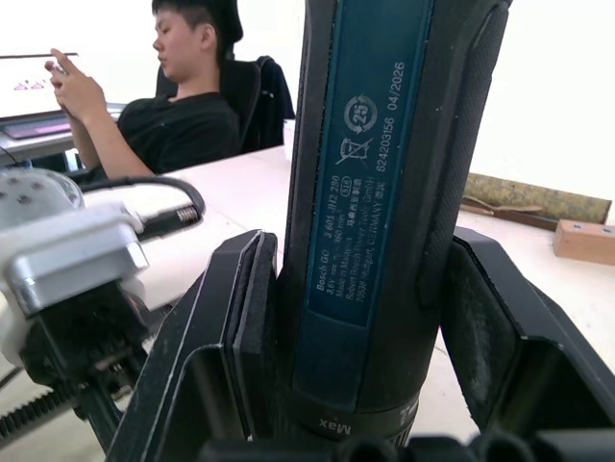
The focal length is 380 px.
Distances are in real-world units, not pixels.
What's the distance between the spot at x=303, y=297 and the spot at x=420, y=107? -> 4.2 cm
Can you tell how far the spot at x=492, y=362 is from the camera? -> 6.2 cm
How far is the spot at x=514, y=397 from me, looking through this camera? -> 6.1 cm
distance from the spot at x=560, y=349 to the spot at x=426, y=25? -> 5.3 cm
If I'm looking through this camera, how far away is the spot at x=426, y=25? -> 5.8 cm
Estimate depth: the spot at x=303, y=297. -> 7.7 cm
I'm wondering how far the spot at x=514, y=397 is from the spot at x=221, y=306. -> 5.0 cm
